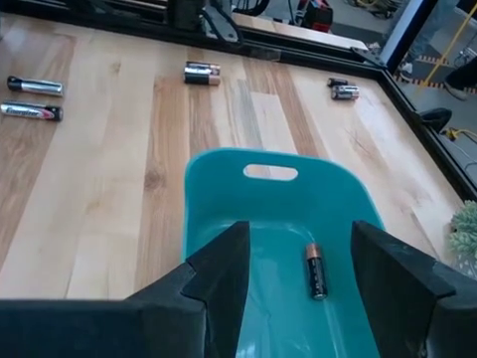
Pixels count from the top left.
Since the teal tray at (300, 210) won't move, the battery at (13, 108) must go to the right in the image to meet it.
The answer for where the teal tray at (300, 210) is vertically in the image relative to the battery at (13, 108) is down.
